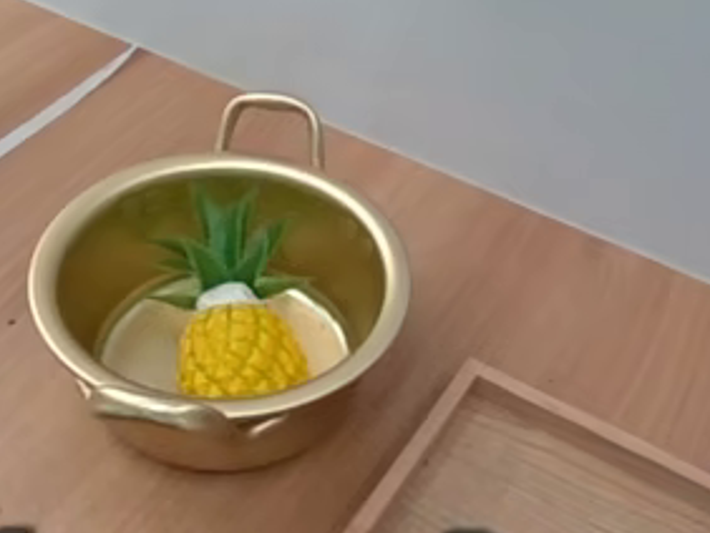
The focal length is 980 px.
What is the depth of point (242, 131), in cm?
61.6
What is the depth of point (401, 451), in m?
0.456
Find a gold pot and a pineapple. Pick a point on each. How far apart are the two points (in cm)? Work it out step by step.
Gold pot: at (99, 262), depth ≈ 47.0 cm
Pineapple: at (237, 348), depth ≈ 41.8 cm
Gap across the image ≈ 8.3 cm
Depth gap = 47.0 − 41.8 = 5.2 cm
Distance = √(gap across the image² + depth gap²) = √(8.3² + 5.2²) = 9.8 cm
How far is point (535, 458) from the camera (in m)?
0.447
